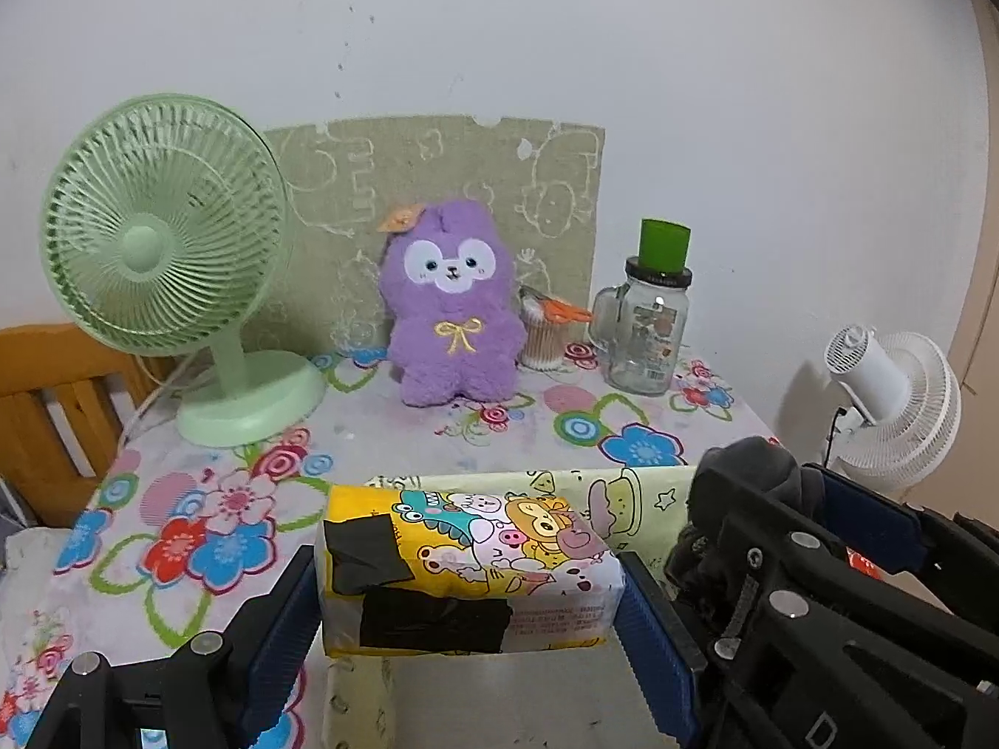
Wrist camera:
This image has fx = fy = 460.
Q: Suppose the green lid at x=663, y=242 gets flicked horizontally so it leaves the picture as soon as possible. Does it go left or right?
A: right
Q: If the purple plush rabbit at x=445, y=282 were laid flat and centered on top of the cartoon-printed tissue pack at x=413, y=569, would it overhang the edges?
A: yes
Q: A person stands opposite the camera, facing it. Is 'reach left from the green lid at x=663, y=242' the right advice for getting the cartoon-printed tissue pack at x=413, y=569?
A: no
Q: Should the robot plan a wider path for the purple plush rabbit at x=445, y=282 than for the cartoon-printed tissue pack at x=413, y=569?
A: yes
